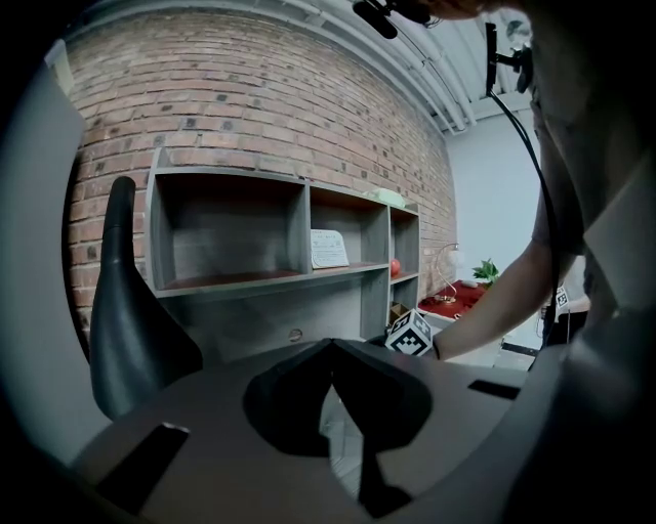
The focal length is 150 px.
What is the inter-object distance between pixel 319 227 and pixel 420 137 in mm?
1334

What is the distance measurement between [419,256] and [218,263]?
30.41 inches

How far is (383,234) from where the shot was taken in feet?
1.721

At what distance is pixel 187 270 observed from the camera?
30.8cm

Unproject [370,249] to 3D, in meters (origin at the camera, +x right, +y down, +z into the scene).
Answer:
(0.170, -0.053, 0.582)

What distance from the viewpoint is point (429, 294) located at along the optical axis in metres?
1.120

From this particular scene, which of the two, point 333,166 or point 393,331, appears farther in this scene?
point 333,166

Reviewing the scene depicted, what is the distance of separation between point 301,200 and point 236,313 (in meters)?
0.349

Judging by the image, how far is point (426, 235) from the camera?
100.9cm

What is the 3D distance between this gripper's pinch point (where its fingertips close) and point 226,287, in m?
0.243

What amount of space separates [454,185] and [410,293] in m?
1.826

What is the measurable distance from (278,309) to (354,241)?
0.375 metres

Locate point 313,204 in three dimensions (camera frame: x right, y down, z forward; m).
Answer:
(-0.044, -0.192, 0.482)

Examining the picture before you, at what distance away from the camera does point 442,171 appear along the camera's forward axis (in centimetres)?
123.6

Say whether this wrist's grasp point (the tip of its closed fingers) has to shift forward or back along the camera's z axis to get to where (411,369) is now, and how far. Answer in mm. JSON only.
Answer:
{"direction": "back", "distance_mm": 56}

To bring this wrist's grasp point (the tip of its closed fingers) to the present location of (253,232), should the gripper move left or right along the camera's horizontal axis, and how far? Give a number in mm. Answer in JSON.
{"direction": "left", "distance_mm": 208}

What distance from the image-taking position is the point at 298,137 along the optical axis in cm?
44.9

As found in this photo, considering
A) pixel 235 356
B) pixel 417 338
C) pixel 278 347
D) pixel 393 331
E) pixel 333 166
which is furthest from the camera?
pixel 333 166

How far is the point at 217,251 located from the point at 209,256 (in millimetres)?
25

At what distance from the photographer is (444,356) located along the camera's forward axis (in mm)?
216

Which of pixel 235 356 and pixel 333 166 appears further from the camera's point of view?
pixel 333 166

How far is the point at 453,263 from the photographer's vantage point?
0.826 metres

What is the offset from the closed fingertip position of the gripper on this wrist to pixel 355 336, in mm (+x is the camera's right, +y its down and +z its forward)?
(118, 271, 528)

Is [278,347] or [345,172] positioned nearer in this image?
[278,347]

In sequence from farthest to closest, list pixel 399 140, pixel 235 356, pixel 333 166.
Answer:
pixel 399 140 → pixel 333 166 → pixel 235 356

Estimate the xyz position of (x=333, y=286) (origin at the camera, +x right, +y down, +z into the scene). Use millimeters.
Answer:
(26, 85, 559)

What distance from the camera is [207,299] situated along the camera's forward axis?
1.071ft
